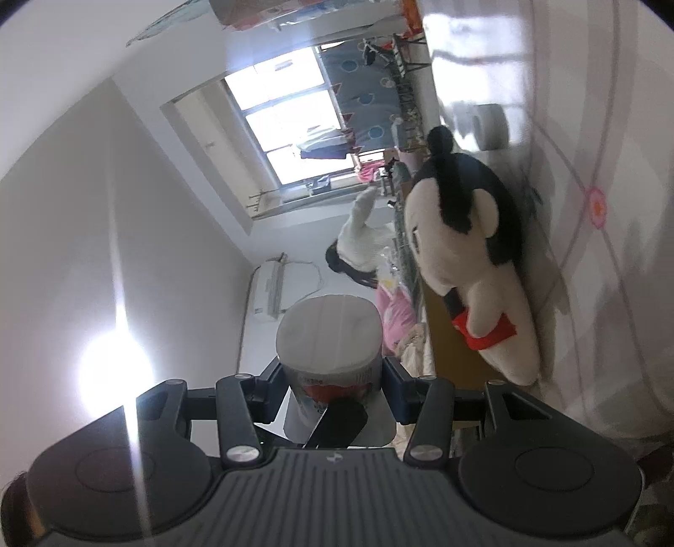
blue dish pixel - not in frame
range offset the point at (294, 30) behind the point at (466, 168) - 154.4 cm
